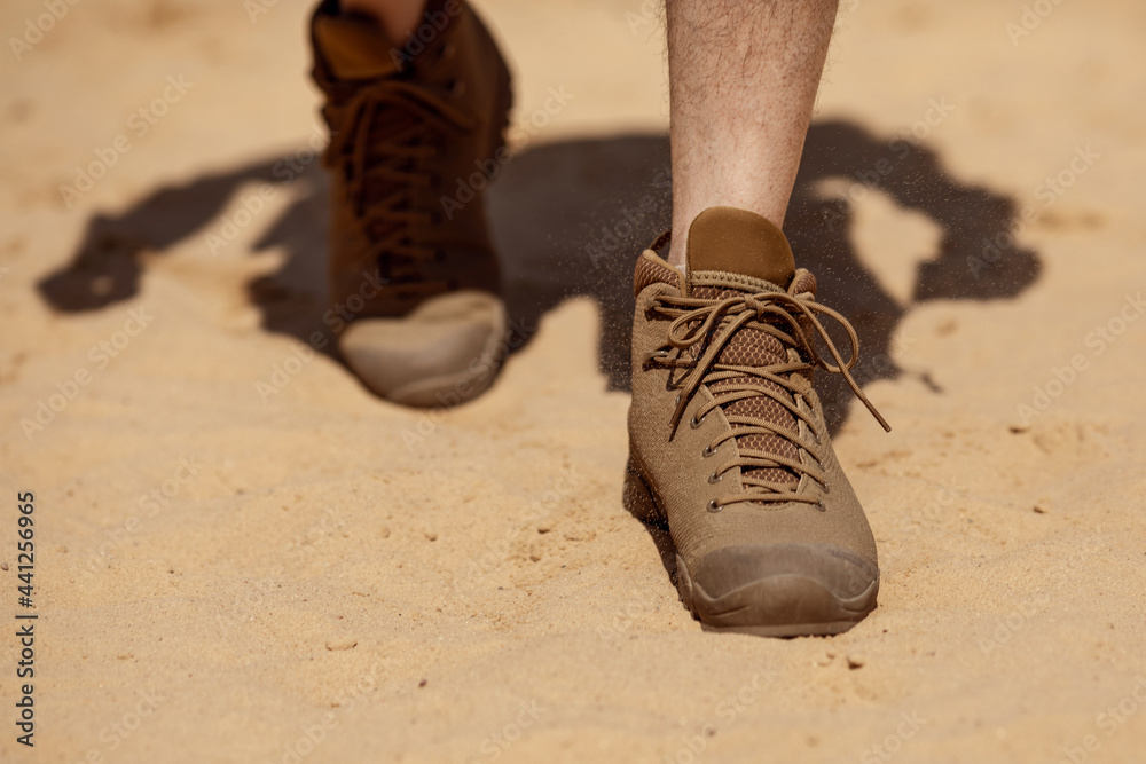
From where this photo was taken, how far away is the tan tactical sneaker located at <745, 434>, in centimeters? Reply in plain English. Somewhere near 71 cm.
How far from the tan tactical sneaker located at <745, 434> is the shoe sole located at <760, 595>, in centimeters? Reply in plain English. It comes to 10 cm.
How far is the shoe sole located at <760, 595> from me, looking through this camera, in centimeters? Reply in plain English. The depth is 65 cm.
